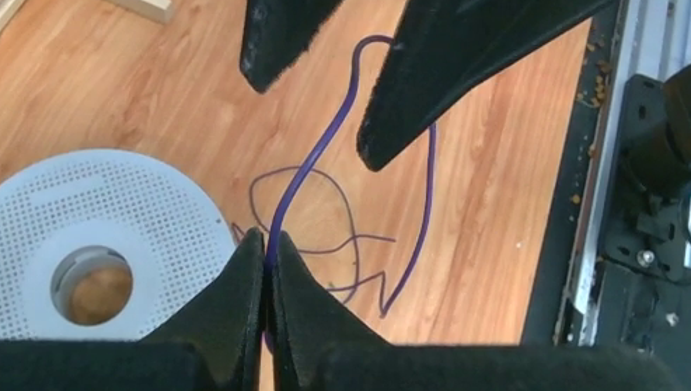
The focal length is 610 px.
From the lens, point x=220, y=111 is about 0.529 m away.
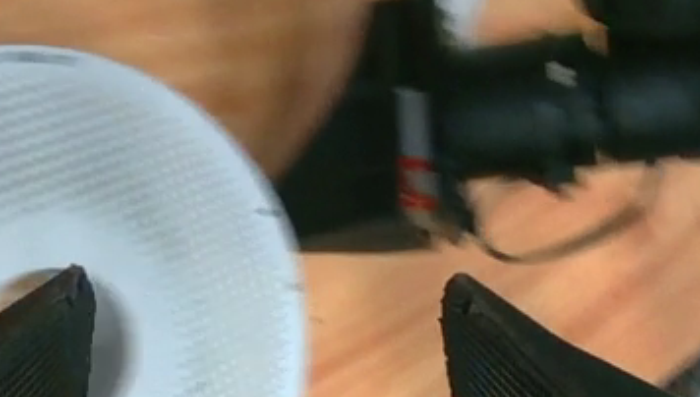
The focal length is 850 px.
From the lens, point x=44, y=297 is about 0.124 m away.
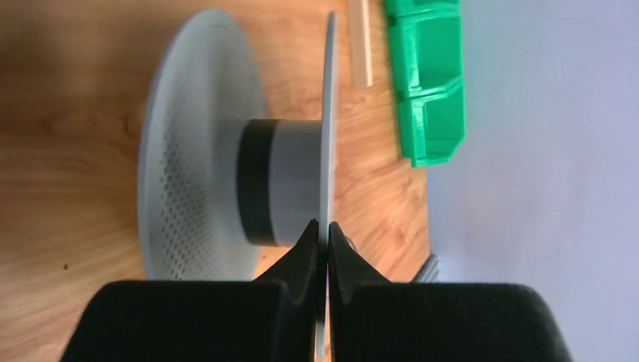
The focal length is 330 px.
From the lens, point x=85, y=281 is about 0.193 m away.
